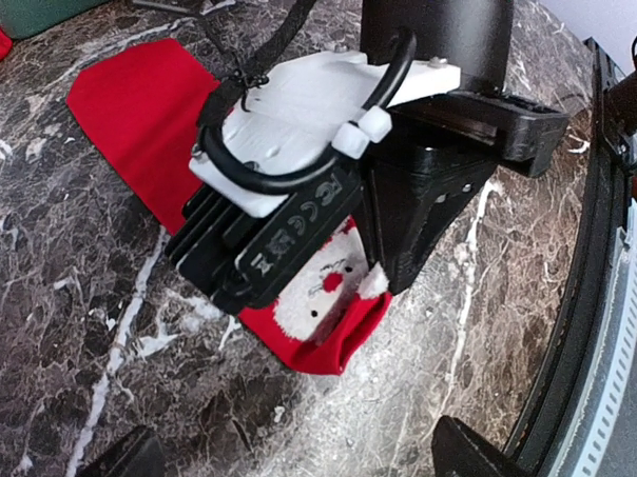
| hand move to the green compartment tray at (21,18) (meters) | 0.18 left, 0.16 up, 0.15 forward |
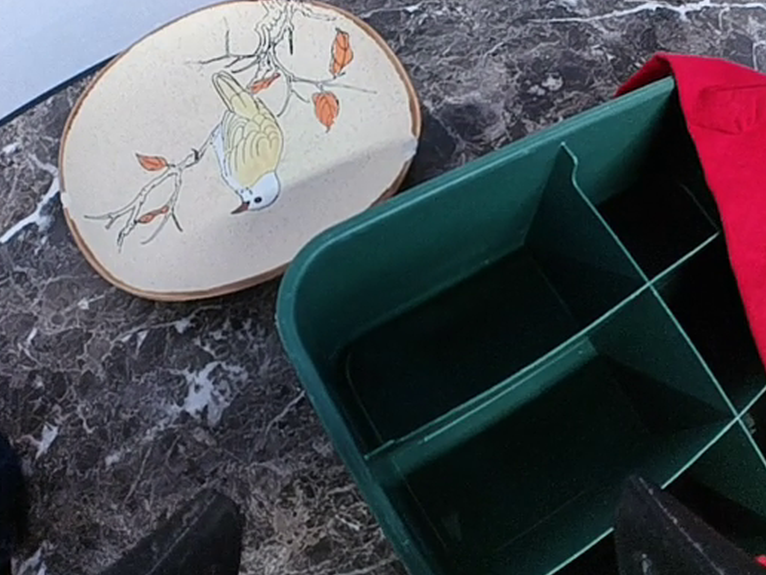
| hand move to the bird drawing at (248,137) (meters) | 0.09 left, 0.03 up, 0.20 forward |
